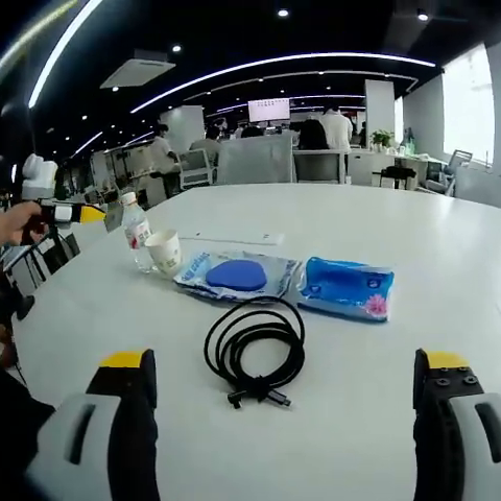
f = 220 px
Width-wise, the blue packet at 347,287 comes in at 8.3 cm.
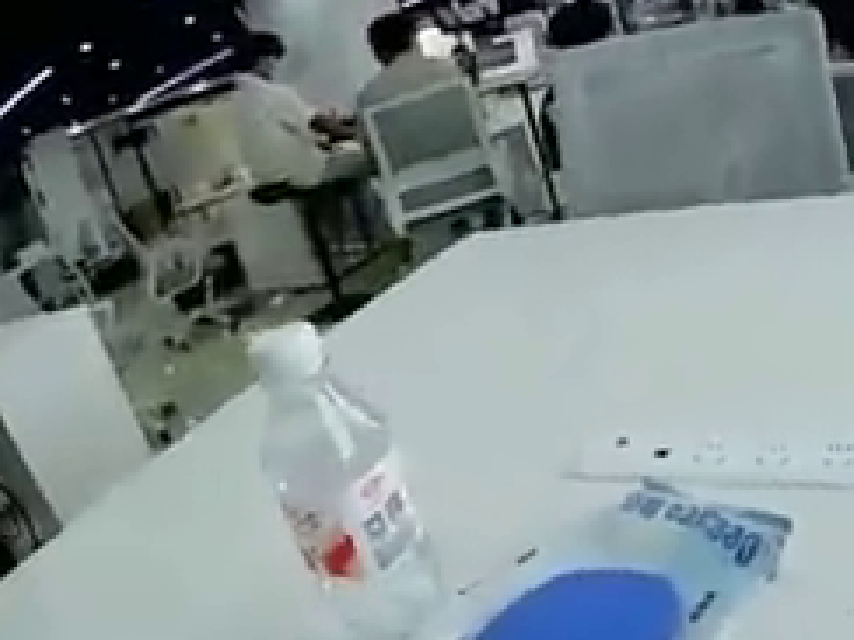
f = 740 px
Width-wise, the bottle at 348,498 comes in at 6.1 cm.
